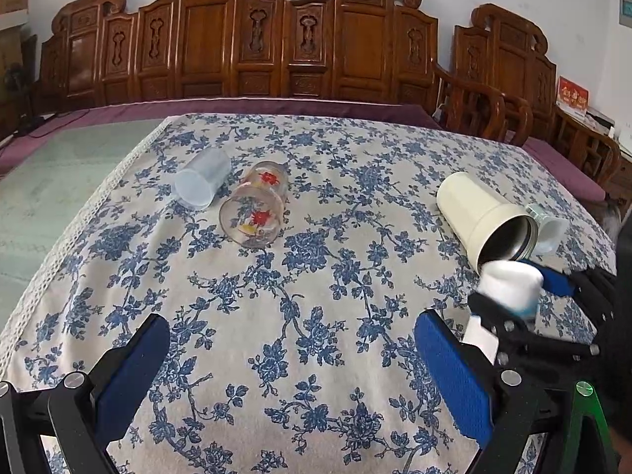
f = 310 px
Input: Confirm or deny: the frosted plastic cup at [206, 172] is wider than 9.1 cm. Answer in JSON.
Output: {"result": false}
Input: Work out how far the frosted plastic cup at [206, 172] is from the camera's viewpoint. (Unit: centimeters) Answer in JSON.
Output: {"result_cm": 37.0}
